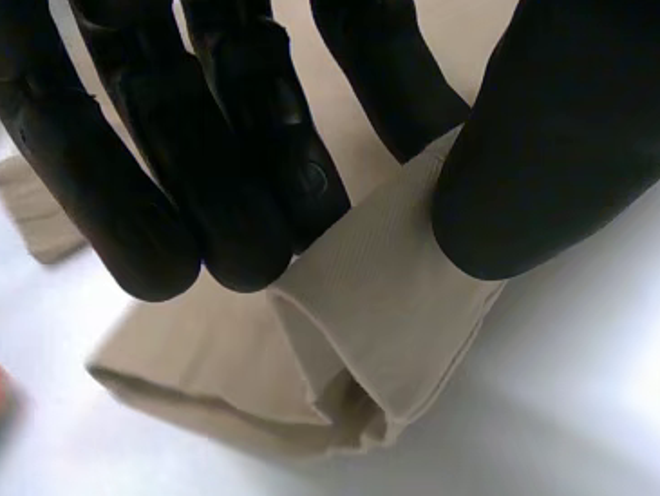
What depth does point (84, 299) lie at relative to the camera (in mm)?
400

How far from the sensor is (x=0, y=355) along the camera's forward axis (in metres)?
0.399

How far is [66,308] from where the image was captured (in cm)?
40.3

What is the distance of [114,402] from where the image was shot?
1.065ft

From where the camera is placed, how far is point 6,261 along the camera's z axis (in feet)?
1.550

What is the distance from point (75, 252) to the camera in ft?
1.437

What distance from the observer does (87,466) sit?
0.305 meters
